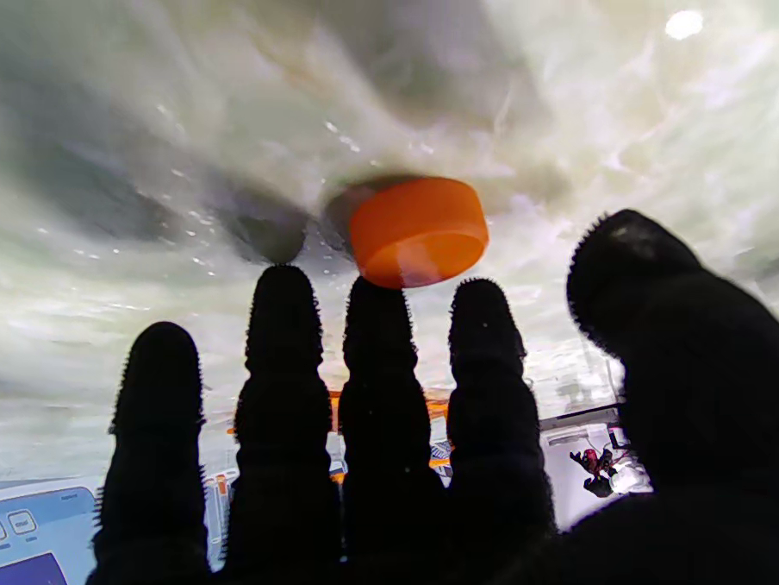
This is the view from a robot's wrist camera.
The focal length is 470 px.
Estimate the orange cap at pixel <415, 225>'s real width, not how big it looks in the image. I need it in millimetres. ~31mm.
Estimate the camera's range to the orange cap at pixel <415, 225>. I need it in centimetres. ~10.2cm.
